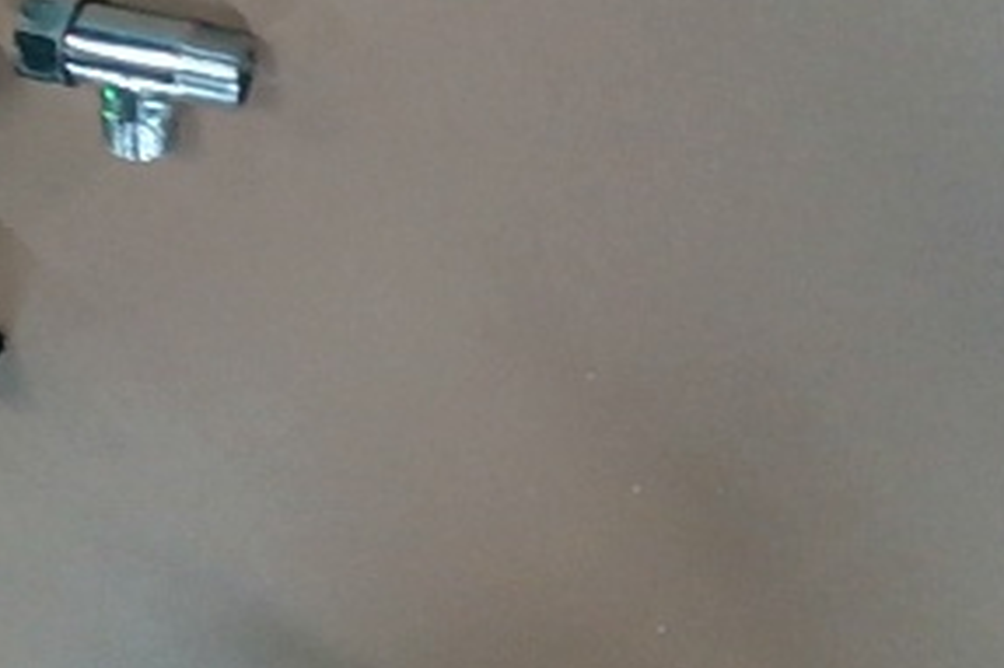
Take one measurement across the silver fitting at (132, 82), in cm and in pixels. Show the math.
True size ≈ 5.6 cm
Edge pixels: (16, 54), (234, 107)
Size in the image = √((234 − 16)² + (107 − 54)²) = 224 px
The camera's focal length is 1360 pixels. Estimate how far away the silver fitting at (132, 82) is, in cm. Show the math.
Depth = focal length × true size ÷ size in the image = 1360 × 5.6 ÷ 224 = 34.0 cm
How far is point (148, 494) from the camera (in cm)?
45.3
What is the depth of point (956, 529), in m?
0.378
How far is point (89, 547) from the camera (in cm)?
47.6
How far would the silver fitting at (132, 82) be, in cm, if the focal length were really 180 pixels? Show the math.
Depth = focal length × true size ÷ size in the image = 180 × 5.6 ÷ 224 = 4.5 cm
